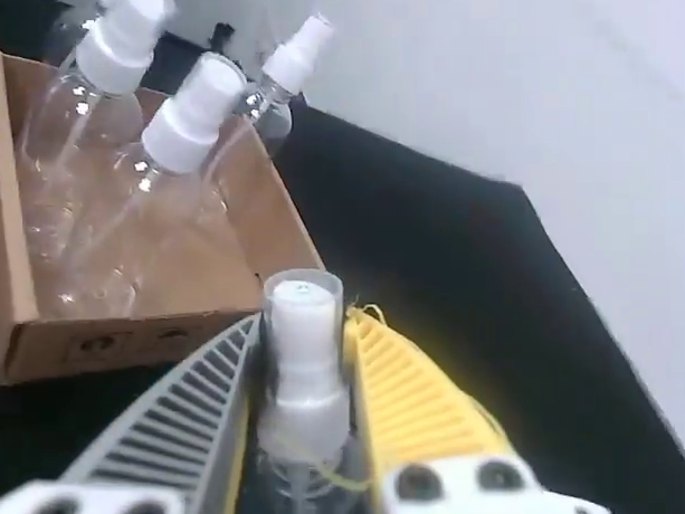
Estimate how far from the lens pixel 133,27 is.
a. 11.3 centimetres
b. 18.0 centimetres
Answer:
b
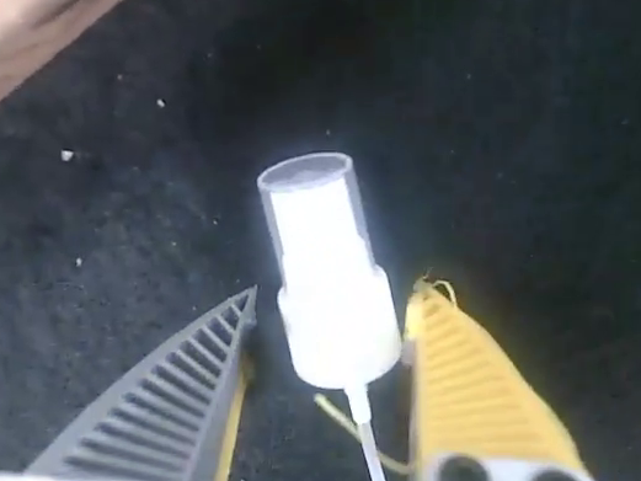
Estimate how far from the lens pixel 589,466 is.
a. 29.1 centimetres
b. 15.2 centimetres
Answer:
b
